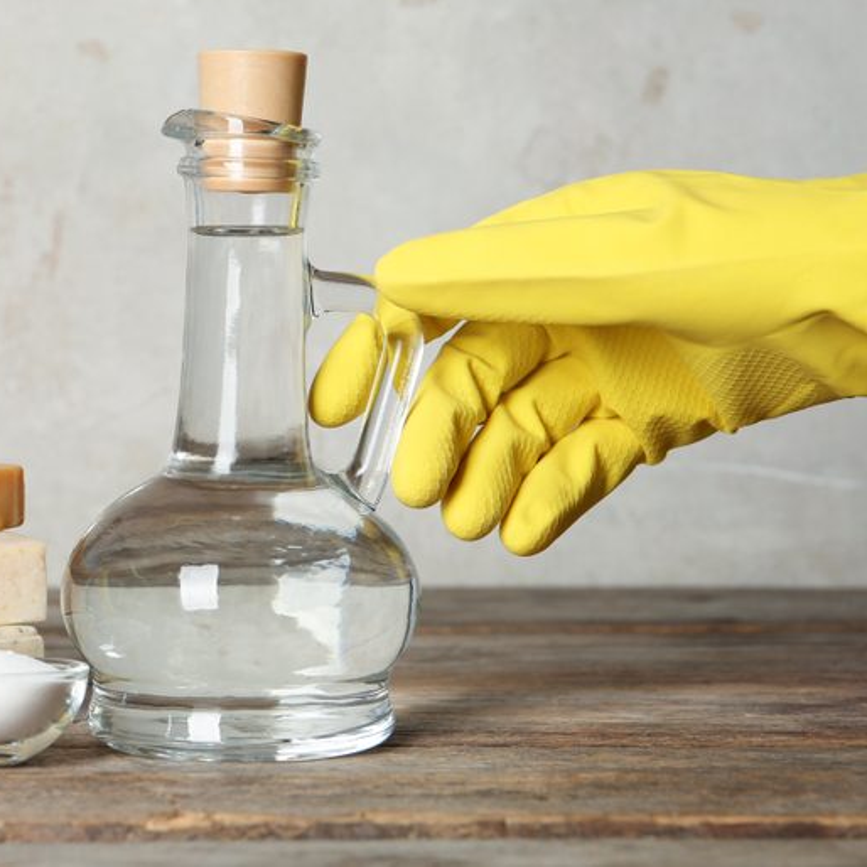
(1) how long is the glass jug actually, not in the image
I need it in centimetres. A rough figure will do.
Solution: 19 cm
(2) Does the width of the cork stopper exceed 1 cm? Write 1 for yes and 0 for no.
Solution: 1
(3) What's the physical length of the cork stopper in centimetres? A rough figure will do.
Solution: 4 cm
